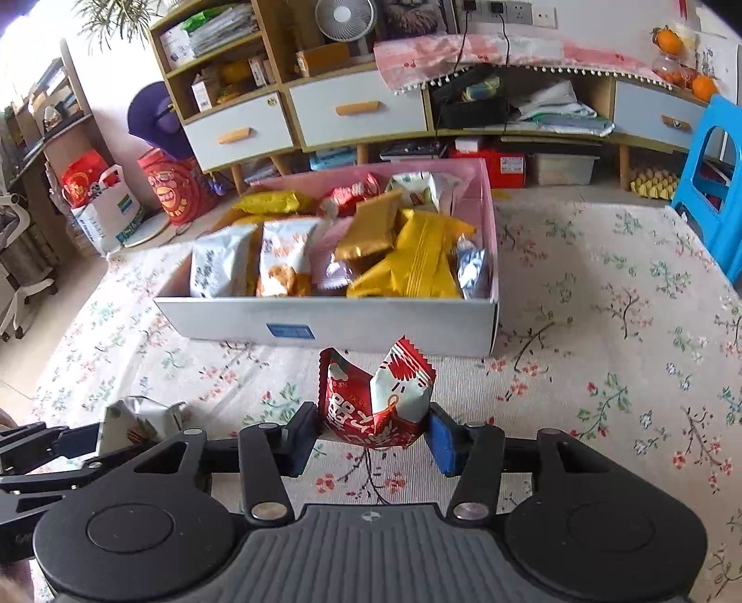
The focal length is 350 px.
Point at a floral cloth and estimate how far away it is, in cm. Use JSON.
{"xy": [619, 346], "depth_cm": 18.2}
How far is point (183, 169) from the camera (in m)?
1.080
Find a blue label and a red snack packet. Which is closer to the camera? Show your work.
Blue label: at (292, 331), depth ≈ 21.7 cm
Red snack packet: at (380, 411), depth ≈ 12.3 cm
Compare the depths: 12.3 < 21.7
Closer to the camera: red snack packet
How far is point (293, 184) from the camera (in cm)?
34.6
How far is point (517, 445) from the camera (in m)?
0.084
